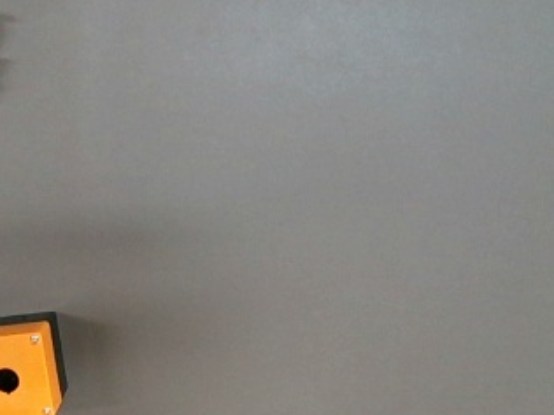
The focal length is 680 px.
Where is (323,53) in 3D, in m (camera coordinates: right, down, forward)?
(0.039, -0.134, 0.599)

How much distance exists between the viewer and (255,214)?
61.2 cm

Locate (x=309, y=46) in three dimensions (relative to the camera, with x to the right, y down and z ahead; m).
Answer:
(0.026, -0.140, 0.597)

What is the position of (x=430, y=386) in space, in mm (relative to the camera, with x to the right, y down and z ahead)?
(141, 167, 655)

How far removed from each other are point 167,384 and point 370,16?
0.378 meters

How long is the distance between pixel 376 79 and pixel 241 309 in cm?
23.7

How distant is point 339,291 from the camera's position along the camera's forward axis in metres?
0.631

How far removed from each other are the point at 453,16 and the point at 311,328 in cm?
30.2

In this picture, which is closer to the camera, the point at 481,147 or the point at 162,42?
the point at 162,42

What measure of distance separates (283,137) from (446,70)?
152mm

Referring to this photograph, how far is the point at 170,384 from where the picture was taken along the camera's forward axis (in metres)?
0.626

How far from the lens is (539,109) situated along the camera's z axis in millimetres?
628

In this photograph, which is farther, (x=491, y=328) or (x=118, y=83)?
(x=491, y=328)

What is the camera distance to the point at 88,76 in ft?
1.895

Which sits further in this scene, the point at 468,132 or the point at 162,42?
the point at 468,132

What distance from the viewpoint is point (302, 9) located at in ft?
1.940

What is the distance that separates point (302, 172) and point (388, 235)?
9.7 centimetres

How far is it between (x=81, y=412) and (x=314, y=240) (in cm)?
27.1

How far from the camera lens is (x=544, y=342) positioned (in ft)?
2.168

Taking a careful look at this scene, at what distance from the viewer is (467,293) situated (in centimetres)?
64.5

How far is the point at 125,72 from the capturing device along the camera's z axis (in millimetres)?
581
